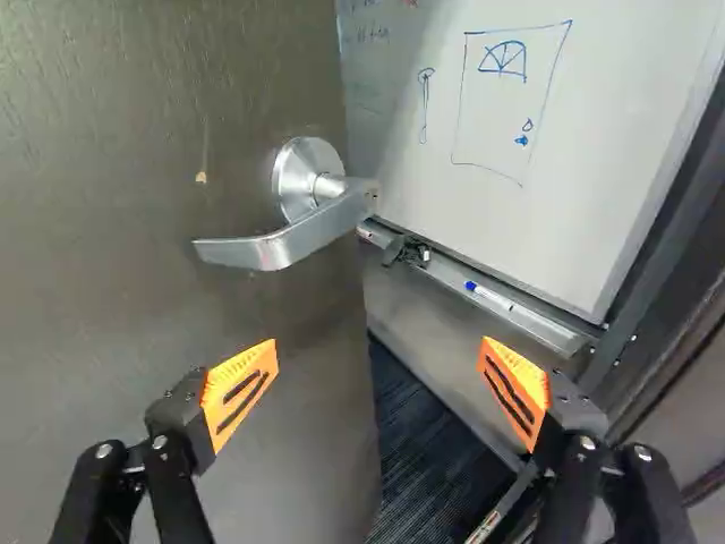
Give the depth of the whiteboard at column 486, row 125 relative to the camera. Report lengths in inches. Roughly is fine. 20 in
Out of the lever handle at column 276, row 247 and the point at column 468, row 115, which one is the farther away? the point at column 468, row 115
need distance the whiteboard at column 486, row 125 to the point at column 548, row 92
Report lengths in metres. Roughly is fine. 0.11 m
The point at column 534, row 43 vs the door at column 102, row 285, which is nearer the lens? the door at column 102, row 285
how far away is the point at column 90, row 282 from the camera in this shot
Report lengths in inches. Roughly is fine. 6 in
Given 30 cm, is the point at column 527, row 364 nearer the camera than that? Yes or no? yes
